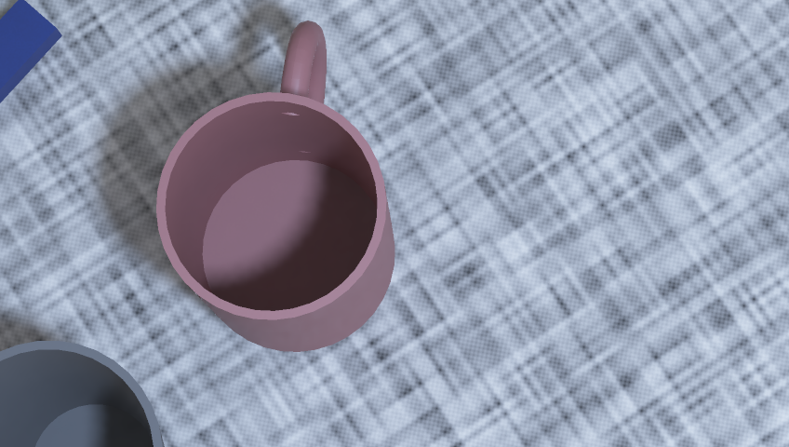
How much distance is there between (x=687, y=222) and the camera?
0.810 metres

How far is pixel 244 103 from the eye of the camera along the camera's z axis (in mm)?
708

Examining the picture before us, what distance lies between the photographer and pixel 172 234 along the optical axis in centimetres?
71.6

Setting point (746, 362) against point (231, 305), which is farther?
point (746, 362)

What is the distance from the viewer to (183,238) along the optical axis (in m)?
0.749

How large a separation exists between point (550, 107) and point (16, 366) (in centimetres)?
23.4

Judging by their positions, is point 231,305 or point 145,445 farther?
point 145,445

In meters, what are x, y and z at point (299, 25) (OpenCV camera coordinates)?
(-0.034, -0.070, 0.740)

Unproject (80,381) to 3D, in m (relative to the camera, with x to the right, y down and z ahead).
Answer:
(-0.113, 0.057, 0.759)

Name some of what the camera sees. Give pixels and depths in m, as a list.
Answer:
- mug (280,211): 0.810 m

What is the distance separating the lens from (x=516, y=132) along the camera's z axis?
2.680ft

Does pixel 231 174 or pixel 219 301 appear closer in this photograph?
pixel 219 301

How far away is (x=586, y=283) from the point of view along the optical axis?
80.7 centimetres

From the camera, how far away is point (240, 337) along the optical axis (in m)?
0.807

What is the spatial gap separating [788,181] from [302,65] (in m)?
0.207

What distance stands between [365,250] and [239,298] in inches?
2.03

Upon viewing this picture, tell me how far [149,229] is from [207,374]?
2.40 inches

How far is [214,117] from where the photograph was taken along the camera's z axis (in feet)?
2.320
